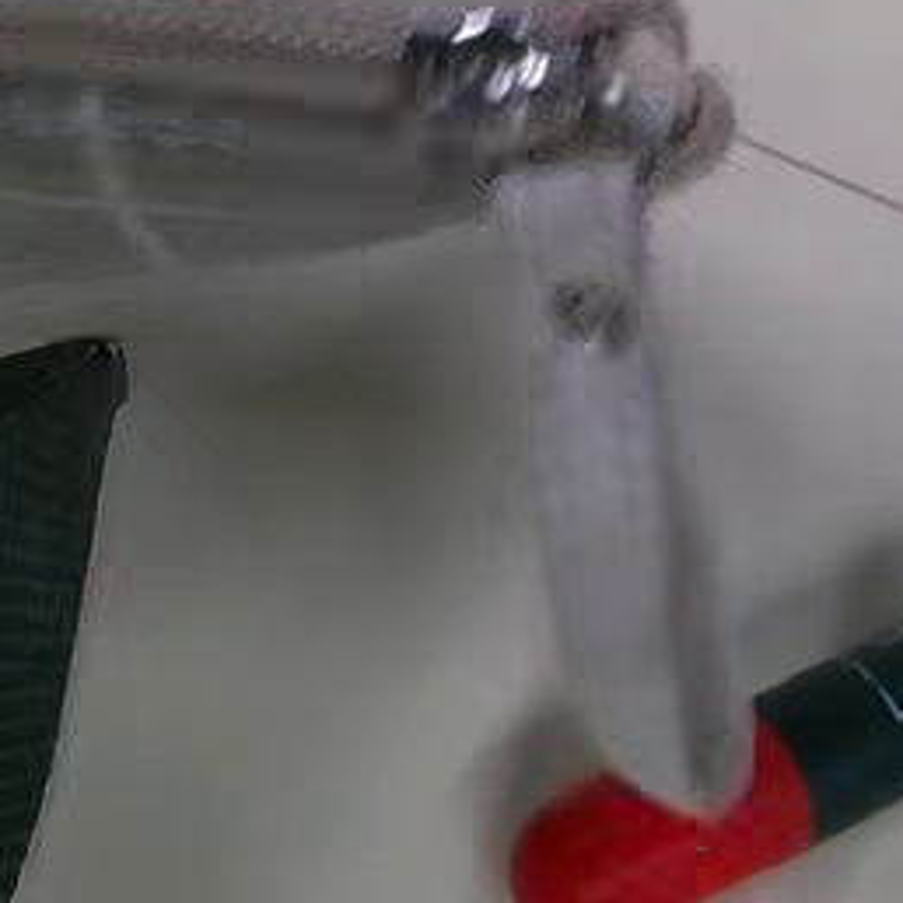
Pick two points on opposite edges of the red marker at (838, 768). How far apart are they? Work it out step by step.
Physical span ≈ 1.7 cm
Endpoints: (793, 680), (864, 817)
Span in pixels = √((864 - 793)² + (817 - 680)²) = 154 px
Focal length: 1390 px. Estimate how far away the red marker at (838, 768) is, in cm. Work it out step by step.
Distance from the camera = focal length · physical span / span in pixels = 1390 · 1.7 / 154 = 15.3 cm
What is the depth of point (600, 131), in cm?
8.8
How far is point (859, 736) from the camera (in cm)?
16.3
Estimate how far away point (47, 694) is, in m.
0.083
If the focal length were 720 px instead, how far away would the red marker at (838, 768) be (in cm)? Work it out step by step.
Distance from the camera = focal length · physical span / span in pixels = 720 · 1.7 / 154 = 7.9 cm
